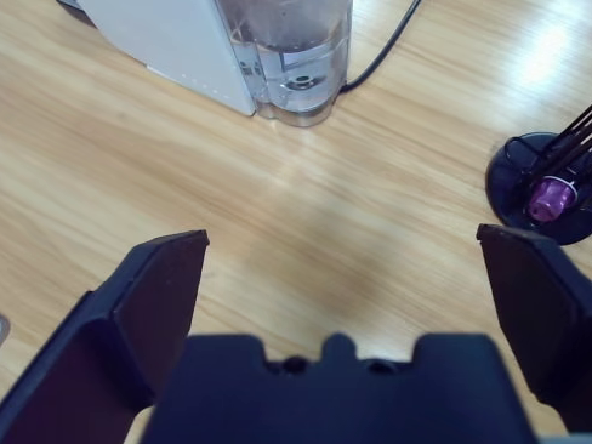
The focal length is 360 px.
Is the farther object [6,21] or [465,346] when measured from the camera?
[6,21]

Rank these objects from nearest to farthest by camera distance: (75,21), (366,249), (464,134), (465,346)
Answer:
(465,346) < (366,249) < (464,134) < (75,21)

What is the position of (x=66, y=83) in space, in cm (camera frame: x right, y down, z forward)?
(-23.5, -14.2, 40.9)

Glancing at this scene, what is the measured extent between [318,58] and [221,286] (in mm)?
205

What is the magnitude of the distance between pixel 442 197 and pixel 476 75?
139mm

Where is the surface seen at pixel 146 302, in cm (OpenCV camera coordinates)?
(-3.4, 1.9, 8.6)

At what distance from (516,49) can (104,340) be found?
446 mm

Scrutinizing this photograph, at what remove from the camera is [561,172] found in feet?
1.014

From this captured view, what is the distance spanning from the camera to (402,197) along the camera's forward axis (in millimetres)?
333

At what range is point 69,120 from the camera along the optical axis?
0.395 metres

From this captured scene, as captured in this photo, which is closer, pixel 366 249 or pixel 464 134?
pixel 366 249

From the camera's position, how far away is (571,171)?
30.8 centimetres

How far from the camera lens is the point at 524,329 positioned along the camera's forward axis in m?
0.087

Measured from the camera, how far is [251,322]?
0.314m

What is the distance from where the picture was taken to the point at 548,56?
361 mm

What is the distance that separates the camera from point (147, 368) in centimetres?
8.5

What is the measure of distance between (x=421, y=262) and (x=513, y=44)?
25.8 cm

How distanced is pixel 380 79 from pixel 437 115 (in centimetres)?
7.0

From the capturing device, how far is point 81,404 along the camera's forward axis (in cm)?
6.9

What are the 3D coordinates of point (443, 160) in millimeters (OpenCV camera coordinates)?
(142, -59, 340)

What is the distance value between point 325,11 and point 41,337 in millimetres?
349

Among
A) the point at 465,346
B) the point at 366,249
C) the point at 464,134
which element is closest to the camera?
the point at 465,346

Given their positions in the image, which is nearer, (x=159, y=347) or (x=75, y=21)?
(x=159, y=347)
